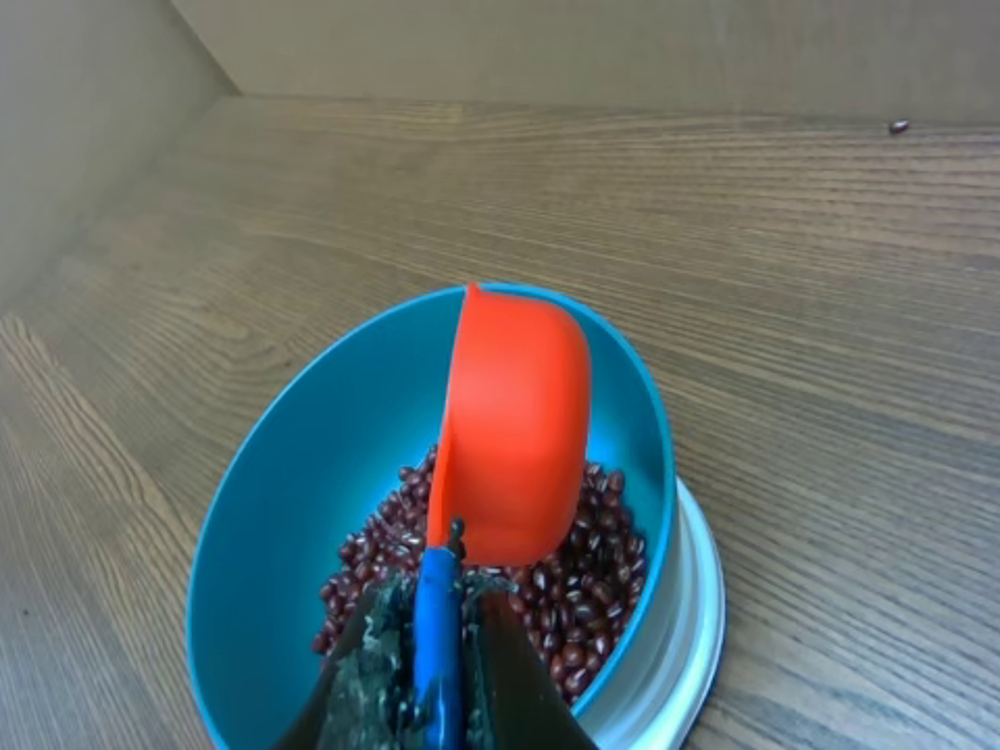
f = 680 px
The object referred to as the orange-red scoop is roughly 5.9 cm long.
Of the bowl and the orange-red scoop, the camera is farther from the bowl.
